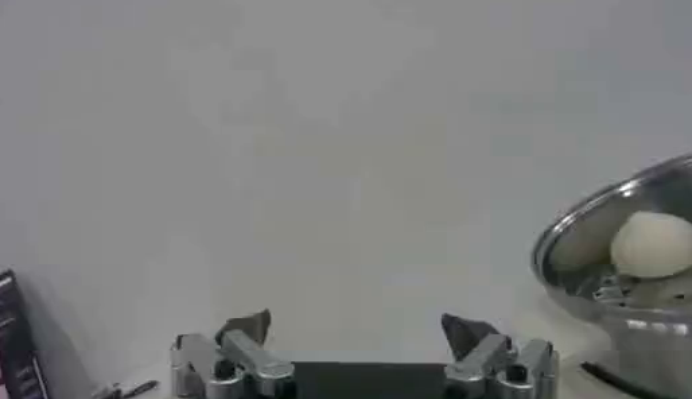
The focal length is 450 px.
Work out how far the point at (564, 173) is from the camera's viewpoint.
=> About 65.2 cm.
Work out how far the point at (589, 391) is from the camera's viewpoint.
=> About 34.6 cm.
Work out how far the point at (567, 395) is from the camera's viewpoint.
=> About 36.3 cm.
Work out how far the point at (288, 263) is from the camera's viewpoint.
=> About 70.5 cm.
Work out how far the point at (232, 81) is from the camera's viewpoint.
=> About 67.0 cm.
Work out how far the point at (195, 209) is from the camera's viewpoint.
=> About 70.5 cm.
